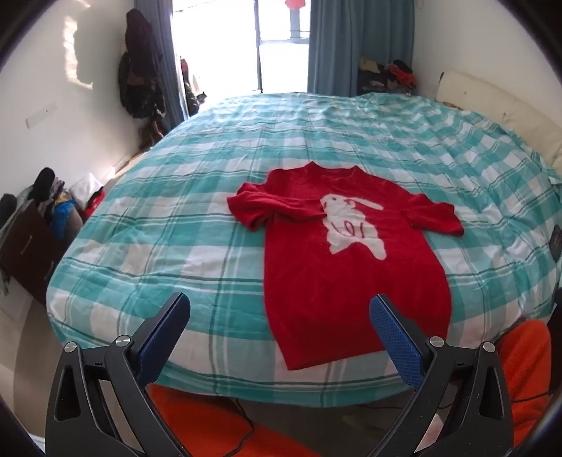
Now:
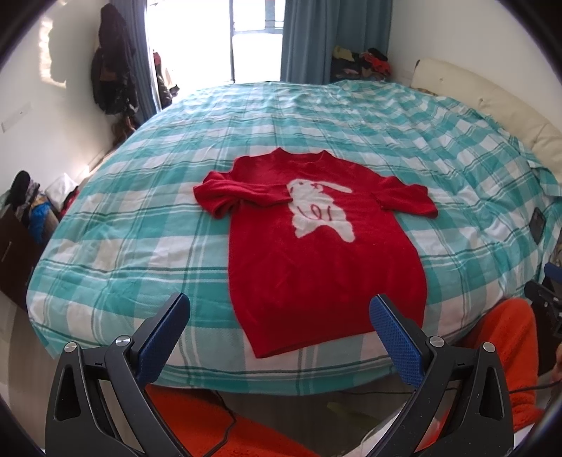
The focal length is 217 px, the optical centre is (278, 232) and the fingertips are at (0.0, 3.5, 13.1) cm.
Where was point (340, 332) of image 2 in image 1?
[369, 347]
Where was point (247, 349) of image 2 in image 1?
[279, 361]
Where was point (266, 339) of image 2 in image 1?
[299, 351]
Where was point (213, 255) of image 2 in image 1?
[247, 267]
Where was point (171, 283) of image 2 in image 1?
[205, 293]
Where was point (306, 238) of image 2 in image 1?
[340, 255]
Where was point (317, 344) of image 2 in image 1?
[346, 358]
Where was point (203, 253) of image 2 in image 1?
[237, 264]
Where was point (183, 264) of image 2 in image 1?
[217, 274]
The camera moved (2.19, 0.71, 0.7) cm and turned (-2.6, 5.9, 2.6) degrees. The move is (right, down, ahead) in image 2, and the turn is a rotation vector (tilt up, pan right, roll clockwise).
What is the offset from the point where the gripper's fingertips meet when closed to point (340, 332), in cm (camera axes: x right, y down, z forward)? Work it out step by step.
Match in image 1: (369, 347)
Lens distortion: too large to triangulate
Estimated depth ≈ 26.8 cm
Right of the camera ≈ 8.7 cm
Down from the camera ≈ 13.8 cm
Offset = (right, down, depth) - fingertips = (8.7, 13.8, 26.8) - (0.0, 3.5, 13.1) = (8.7, 10.3, 13.7) cm
Between the fingers? no
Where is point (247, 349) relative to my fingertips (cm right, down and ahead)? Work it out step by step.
Match in image 1: (279, 361)
Lens distortion: too large to triangulate
Estimated depth ≈ 26.1 cm
Right of the camera ≈ -4.1 cm
Down from the camera ≈ 15.8 cm
Offset = (right, down, depth) - fingertips = (-4.1, 15.8, 26.1) - (0.0, 3.5, 13.1) = (-4.1, 12.3, 13.0) cm
Between the fingers? no
